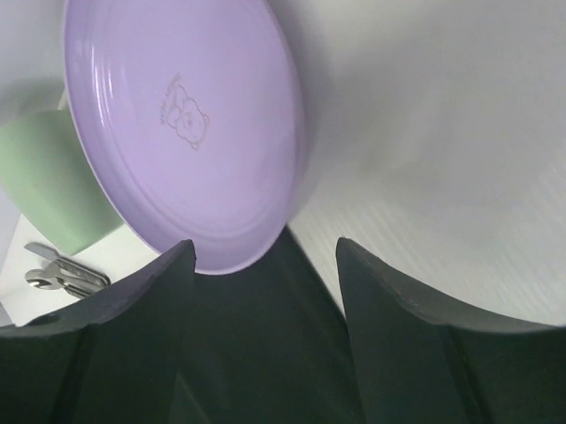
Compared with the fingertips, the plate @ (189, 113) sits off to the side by 5 cm to the left.
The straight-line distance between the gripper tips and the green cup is 22 cm.
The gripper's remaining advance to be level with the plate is 11 cm.
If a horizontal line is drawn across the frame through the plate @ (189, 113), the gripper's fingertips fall below it.
